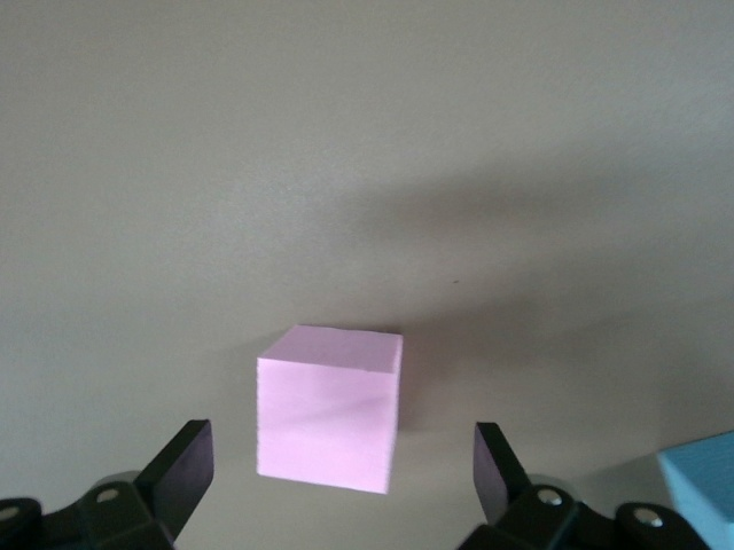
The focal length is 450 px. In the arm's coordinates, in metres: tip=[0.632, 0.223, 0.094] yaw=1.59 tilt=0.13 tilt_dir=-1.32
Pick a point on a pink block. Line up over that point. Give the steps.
Pink block: pixel (329, 406)
Where the gripper would land: (358, 408)
Gap right in the image ~ -0.013 m
Gap up in the image ~ 0.000 m
Image right, in the arm's axes = (cos(yaw), sin(yaw)) = (cos(1.59), sin(1.59)) = (-0.019, 1.000)
Image up, in the arm's axes = (-sin(yaw), cos(yaw)) = (-1.000, -0.019)
Move = gap right * image right + gap up * image up = -0.013 * (-0.019, 1.000) + 0.000 * (-1.000, -0.019) = (0.000, -0.013) m
Target = tip + move = (0.632, 0.223) + (0.000, -0.013) = (0.632, 0.210) m
Distance to move = sqrt(0.000**2 + (-0.013)**2) = 0.013 m
Lined up before moving (within 0.02 m)? 0.013 < 0.02, so yes
